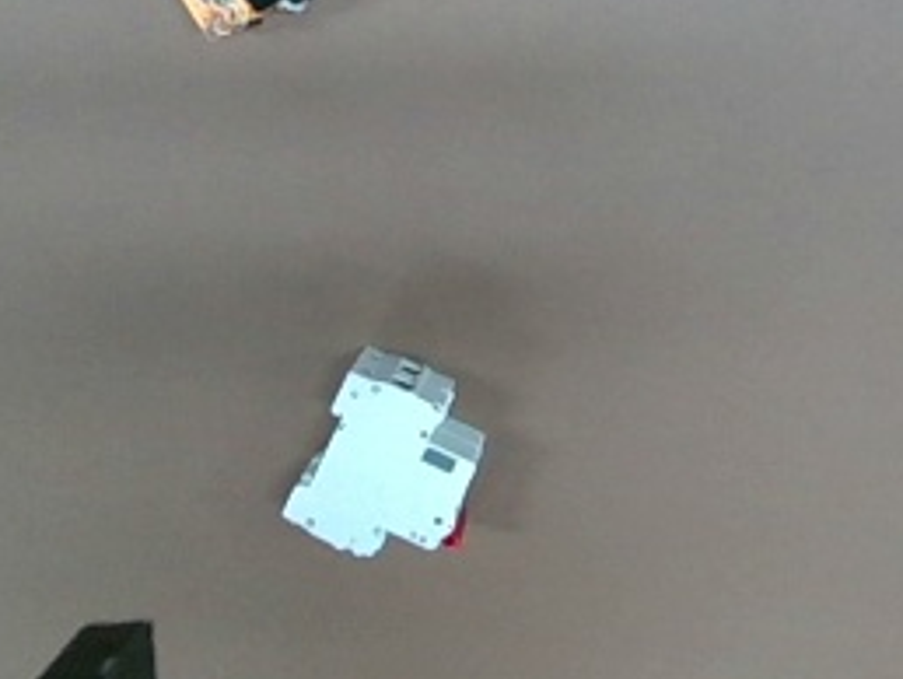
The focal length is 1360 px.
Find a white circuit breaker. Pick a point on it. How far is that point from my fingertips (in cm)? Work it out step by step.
Where the fingertips would meet: at (556, 642), depth ≈ 16.4 cm
White circuit breaker: at (400, 460), depth ≈ 56.6 cm
Ahead = object depth - fingertip depth = 56.6 - 16.4 = 40.2 cm
Right of the fingertips ≈ -9.1 cm
Down from the fingertips ≈ 7.0 cm
Straight-line distance = √(ahead² + right² + down²) = √(40.2² + (-9.1)² + 7.0²) = 41.8 cm
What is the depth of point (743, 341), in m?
0.591
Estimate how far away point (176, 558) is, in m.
0.612
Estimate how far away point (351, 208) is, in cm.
58.4
